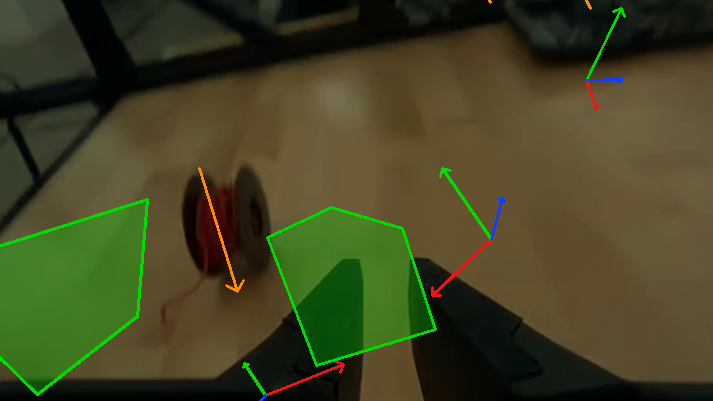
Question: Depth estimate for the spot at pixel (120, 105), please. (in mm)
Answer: ~623 mm.

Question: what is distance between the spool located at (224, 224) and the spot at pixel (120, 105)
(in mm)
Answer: ~427 mm.

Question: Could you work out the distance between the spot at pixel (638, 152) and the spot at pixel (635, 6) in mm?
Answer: ~250 mm.

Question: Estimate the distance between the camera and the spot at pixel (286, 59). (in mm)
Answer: ~632 mm.

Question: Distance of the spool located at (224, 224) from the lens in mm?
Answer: ~290 mm.

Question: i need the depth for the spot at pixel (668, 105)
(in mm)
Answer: ~391 mm.

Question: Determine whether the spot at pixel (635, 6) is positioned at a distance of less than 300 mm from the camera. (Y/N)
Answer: N.

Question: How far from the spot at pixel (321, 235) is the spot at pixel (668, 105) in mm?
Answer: ~291 mm.

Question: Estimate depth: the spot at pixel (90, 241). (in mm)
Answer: ~381 mm.

